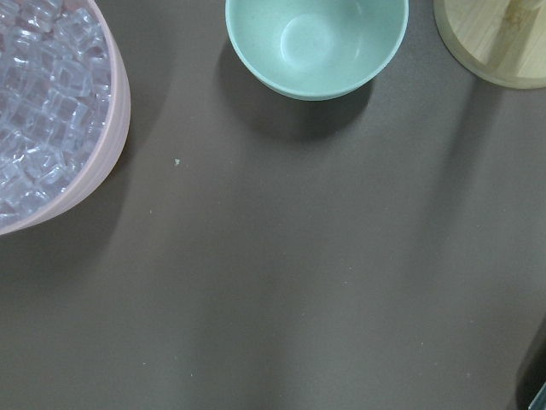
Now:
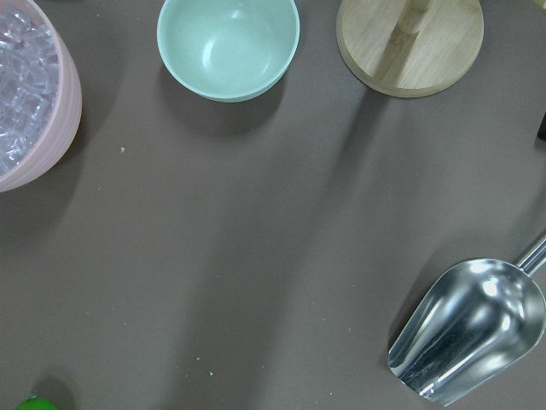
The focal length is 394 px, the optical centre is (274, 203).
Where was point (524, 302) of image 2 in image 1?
out of view
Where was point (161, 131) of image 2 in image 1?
[224, 137]
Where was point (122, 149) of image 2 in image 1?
[177, 161]
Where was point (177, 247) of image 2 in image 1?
[252, 279]
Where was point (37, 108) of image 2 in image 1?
[74, 114]
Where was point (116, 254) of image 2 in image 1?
[176, 290]
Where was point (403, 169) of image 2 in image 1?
[526, 177]
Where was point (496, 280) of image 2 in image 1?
out of view
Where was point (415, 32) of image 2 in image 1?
[536, 8]
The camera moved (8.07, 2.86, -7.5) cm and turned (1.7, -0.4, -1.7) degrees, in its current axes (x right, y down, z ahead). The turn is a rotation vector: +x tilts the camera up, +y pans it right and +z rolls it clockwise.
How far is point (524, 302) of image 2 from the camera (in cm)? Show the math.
Match in image 1: out of view, so can't triangulate
Depth by eye ≈ 35.2 cm
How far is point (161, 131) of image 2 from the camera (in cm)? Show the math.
Match in image 1: (224, 137)
Lens distortion: small
Corrected for the turn = (224, 137) rotated by (-1.7, 0.4, 1.7) degrees = (229, 148)
Parallax in x = 229 − 161 = 68 px
Pixels from centre = 229 − 274 = -45 px
Depth = (focal length × move right − pixels from centre × move ahead) ÷ parallax = (394 × 8.07 − (-45) × (-7.5)) ÷ 68 = (3179.58 − 337.5) ÷ 68 = 2842.08 ÷ 68 = 41.8 cm
